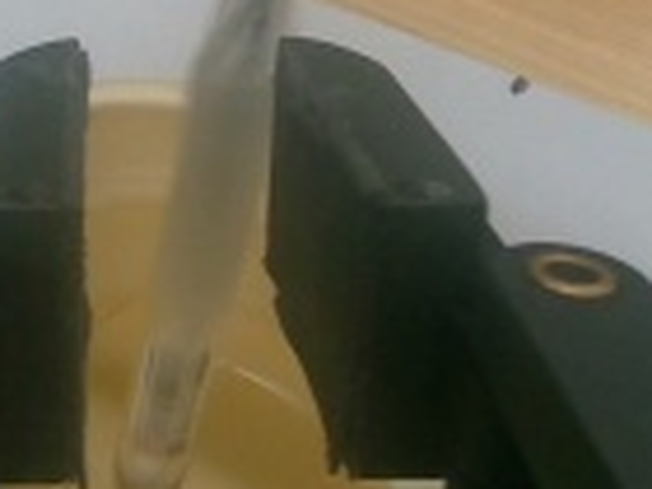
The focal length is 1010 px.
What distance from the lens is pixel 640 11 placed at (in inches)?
12.95

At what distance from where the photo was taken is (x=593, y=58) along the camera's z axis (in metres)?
0.318

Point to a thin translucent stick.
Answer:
(207, 188)

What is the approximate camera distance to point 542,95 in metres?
0.283

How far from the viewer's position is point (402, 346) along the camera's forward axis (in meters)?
0.084

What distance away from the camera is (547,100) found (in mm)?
283

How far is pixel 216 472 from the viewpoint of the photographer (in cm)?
22.3
